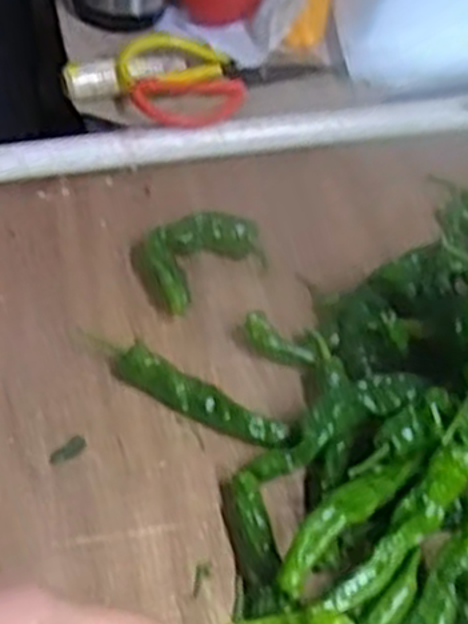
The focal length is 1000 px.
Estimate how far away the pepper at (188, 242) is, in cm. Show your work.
Endpoints: (146, 292), (247, 219)
Actual size ≈ 8.5 cm
Size in the image = sqrt((247 - 146)^2 + (292 - 219)^2) = 125 px
Distance from the camera = focal length * actual size / size in the image = 1000 * 8.5 / 125 = 68.0 cm
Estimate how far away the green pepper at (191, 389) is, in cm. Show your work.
Endpoints: (95, 342), (281, 446)
Actual size ≈ 13.5 cm
Size in the image = sqrt((281 - 95)^2 + (446 - 342)^2) = 213 px
Distance from the camera = focal length * actual size / size in the image = 1000 * 13.5 / 213 = 63.4 cm
